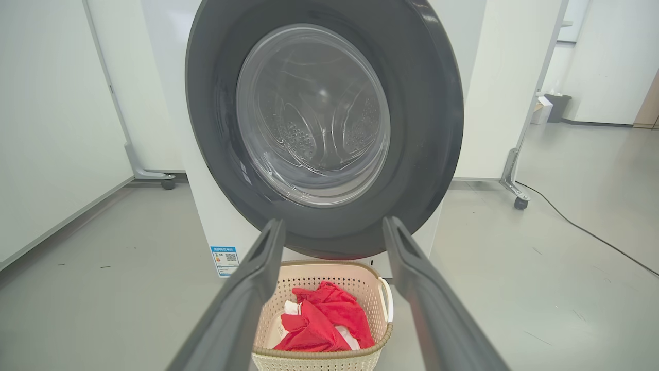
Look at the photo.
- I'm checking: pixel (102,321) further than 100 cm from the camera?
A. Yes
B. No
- B. No
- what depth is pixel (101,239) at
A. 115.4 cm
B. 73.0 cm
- B. 73.0 cm
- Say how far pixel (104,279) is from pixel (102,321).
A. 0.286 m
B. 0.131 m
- B. 0.131 m
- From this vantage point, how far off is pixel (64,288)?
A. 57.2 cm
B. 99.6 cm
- A. 57.2 cm
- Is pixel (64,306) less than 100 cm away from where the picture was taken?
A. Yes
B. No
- A. Yes
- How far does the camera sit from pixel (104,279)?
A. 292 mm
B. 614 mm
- B. 614 mm
